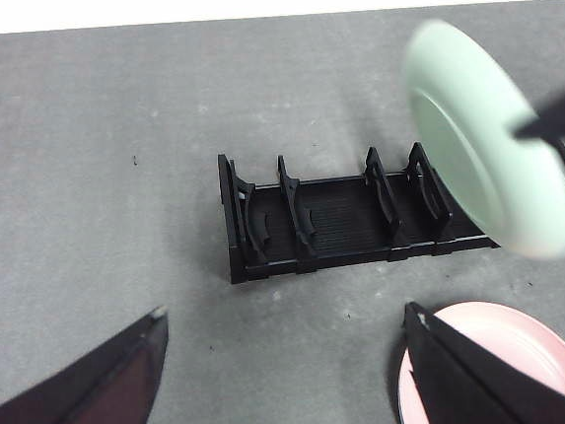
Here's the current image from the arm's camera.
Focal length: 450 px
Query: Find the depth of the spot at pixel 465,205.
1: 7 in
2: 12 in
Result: 2
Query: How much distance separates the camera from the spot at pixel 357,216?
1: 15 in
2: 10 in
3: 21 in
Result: 3
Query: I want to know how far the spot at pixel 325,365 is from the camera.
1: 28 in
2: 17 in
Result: 2
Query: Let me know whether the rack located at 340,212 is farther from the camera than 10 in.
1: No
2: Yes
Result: 2
